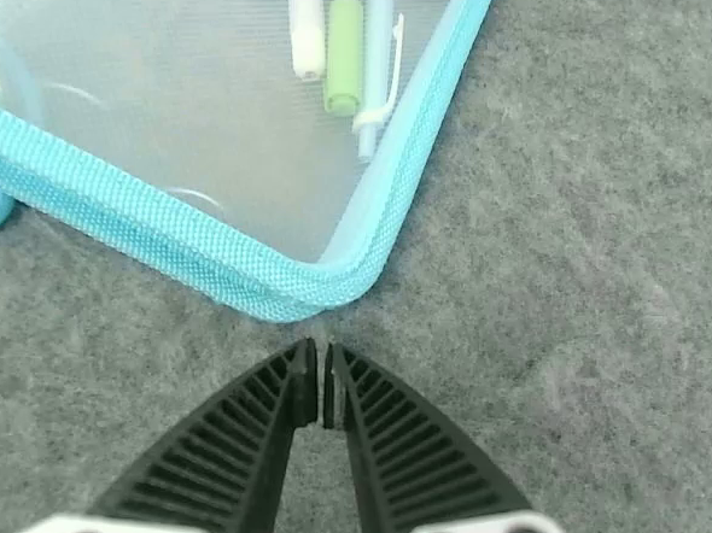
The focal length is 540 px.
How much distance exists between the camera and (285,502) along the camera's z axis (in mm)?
144

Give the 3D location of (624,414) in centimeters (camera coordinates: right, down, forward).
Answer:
(8.7, 4.8, 17.6)

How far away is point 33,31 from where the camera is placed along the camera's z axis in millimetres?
168

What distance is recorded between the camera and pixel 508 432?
0.165m

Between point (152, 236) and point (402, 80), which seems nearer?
point (152, 236)

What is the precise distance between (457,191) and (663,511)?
121mm

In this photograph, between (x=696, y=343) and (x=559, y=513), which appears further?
(x=696, y=343)

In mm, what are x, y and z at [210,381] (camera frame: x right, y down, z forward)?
(-40, 32, 151)

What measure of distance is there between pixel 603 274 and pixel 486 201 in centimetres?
4.9

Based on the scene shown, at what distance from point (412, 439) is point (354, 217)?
85 mm

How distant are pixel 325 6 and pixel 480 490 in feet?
0.575

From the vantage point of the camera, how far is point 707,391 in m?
0.185

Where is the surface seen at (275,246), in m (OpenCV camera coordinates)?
(-0.024, -0.006, 0.166)

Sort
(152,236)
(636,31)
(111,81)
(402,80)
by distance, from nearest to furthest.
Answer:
(152,236), (111,81), (402,80), (636,31)

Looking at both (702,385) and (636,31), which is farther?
(636,31)

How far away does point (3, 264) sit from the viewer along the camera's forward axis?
147mm

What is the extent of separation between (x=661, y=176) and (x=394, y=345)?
0.425ft

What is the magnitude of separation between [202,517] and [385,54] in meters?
0.165

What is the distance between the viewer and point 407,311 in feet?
0.555

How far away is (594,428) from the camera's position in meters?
0.172

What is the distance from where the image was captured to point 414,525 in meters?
0.076

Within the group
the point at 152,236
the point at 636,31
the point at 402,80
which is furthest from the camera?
the point at 636,31

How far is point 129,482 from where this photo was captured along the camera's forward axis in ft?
0.271
